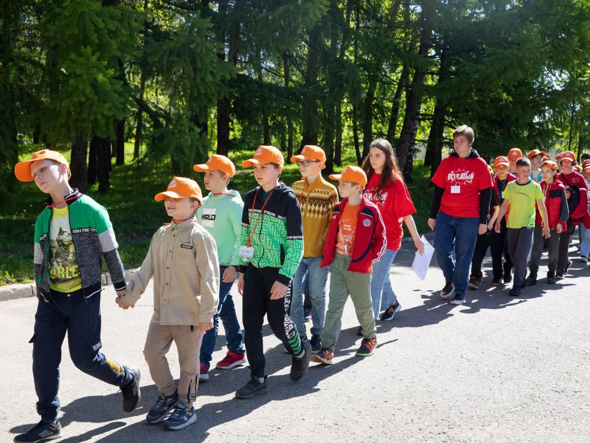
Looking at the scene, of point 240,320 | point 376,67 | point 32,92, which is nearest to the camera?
point 240,320

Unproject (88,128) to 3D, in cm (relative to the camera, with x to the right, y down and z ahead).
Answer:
(-361, -163, 1073)

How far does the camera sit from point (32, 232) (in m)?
12.4

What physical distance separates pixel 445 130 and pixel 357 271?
28371 mm

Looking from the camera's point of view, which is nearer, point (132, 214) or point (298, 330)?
point (298, 330)

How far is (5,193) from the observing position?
11883mm

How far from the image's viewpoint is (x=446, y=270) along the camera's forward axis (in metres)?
8.29

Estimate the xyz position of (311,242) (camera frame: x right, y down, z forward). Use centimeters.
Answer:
(16, 20, 575)

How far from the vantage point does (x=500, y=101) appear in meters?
19.7

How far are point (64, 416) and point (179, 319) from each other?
1.15 metres

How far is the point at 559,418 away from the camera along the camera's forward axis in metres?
4.54

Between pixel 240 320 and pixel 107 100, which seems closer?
pixel 240 320

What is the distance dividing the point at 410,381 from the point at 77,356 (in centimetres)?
271

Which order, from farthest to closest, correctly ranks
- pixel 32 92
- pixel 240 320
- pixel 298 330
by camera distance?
1. pixel 32 92
2. pixel 240 320
3. pixel 298 330

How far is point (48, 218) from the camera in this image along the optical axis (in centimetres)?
407

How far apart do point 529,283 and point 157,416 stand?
22.7ft

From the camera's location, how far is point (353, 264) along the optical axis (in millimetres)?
5488

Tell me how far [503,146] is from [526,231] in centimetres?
1172

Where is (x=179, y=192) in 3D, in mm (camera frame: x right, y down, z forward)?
(-770, -196, 4109)

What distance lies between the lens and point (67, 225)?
4.06 metres

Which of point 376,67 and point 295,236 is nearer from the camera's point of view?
point 295,236

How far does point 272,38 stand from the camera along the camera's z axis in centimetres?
1429

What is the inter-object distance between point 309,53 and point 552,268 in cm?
956
